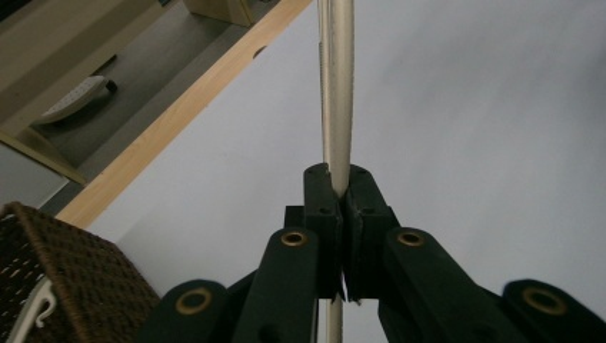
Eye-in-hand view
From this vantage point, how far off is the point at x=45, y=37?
That's 109.4 cm.

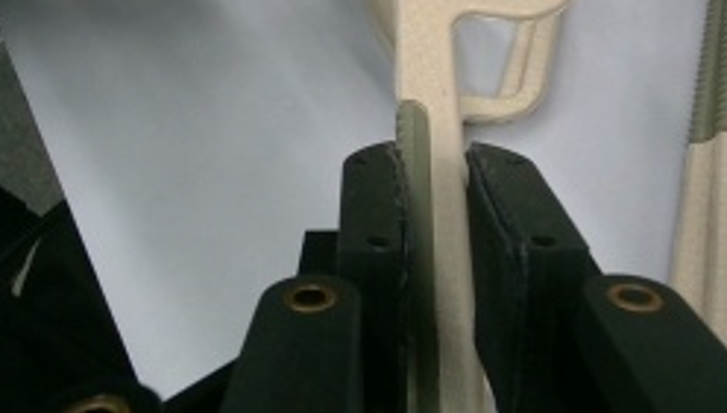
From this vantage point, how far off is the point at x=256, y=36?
That's 22.0 cm.

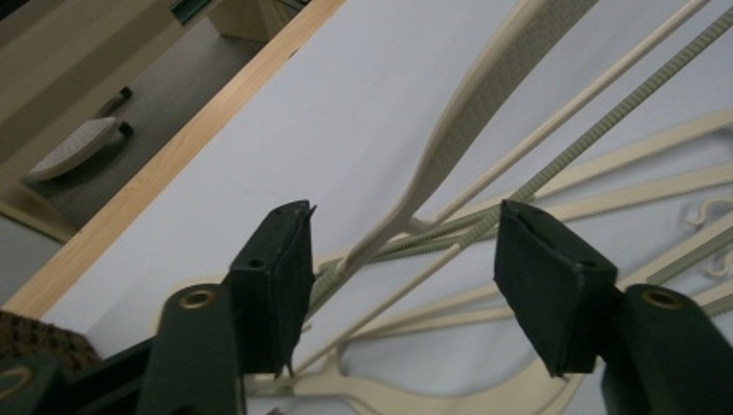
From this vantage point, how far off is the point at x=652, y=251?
That's 20.8 cm.

